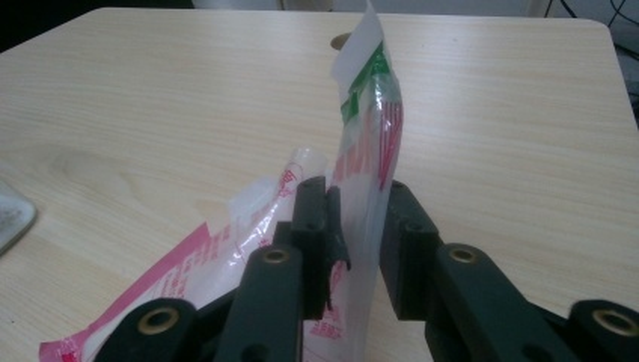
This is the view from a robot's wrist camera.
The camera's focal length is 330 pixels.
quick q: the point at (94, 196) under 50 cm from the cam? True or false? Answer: true
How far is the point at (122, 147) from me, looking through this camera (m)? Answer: The estimated depth of the point at (122, 147) from the camera is 0.298 m.
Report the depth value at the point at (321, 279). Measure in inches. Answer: In camera coordinates, the point at (321, 279) has a depth of 2.9 in.
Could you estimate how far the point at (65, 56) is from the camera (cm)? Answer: The camera is separated from the point at (65, 56) by 46.6 cm.
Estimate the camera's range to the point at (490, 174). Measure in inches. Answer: The point at (490, 174) is at a depth of 8.7 in.
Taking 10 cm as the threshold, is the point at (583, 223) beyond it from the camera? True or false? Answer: true
